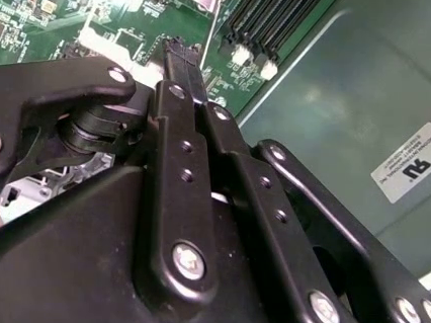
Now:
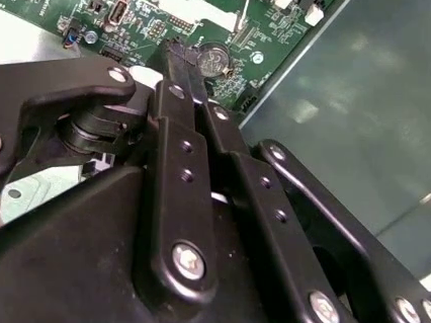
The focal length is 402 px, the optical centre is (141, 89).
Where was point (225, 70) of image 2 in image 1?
hidden
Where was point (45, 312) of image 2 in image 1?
on the gripper
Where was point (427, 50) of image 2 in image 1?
[358, 117]
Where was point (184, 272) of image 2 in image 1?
on the gripper
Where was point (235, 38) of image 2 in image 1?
hidden
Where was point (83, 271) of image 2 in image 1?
on the gripper
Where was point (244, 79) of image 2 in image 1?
hidden
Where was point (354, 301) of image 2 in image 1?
on the gripper
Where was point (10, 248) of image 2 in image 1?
on the gripper
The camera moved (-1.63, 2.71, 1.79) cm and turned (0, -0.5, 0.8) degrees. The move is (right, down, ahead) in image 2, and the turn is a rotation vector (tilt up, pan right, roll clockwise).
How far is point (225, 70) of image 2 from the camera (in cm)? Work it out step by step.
Same point in image 1: hidden, so can't triangulate
Depth by eye: about 24.2 cm
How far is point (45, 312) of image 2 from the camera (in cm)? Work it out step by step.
Same point in image 1: it moves with the camera, so can't triangulate
Depth by eye: about 5.2 cm
